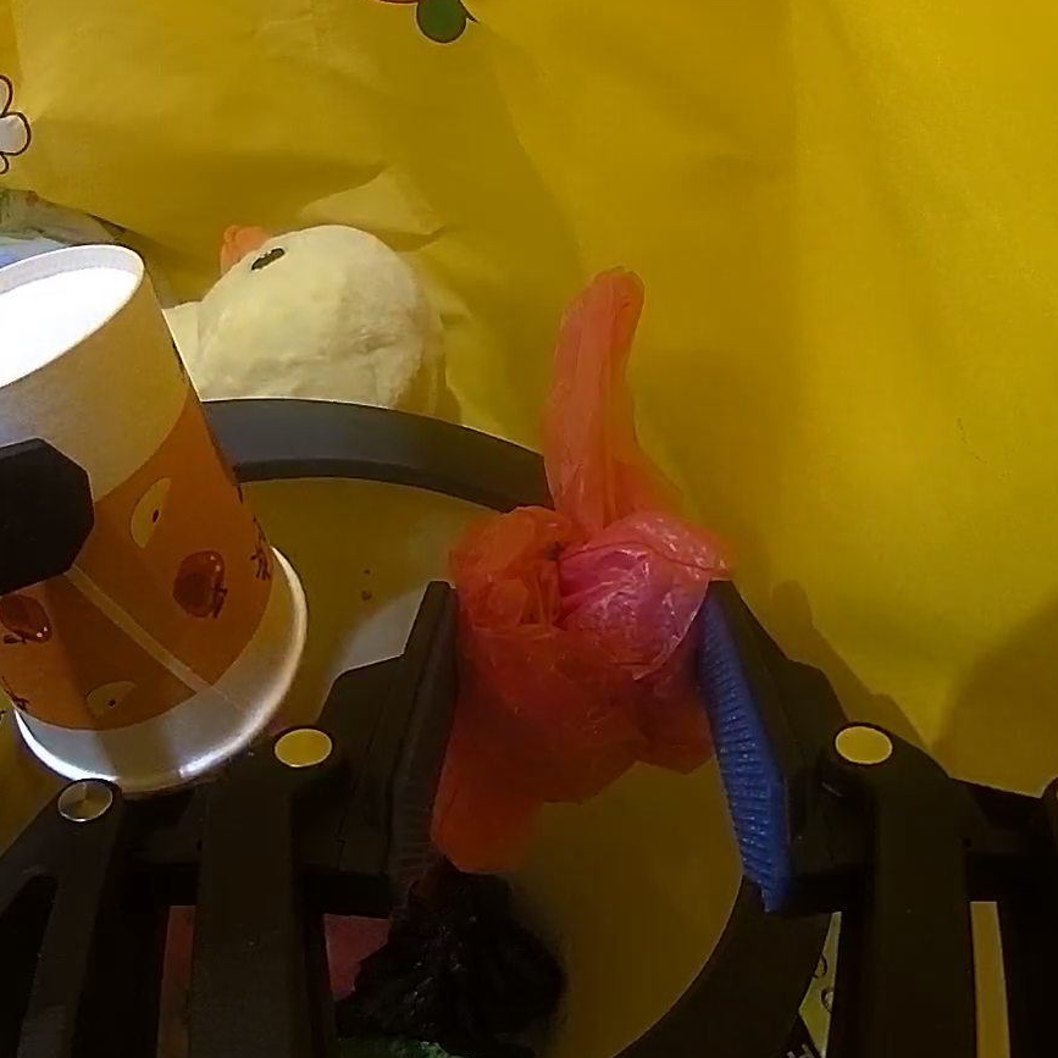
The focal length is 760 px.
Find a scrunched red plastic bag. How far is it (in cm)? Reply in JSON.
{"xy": [580, 603], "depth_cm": 11.3}
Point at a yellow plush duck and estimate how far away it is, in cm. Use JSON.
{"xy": [322, 310], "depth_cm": 33.1}
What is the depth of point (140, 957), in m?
0.050
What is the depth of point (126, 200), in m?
0.399
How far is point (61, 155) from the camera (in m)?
0.347
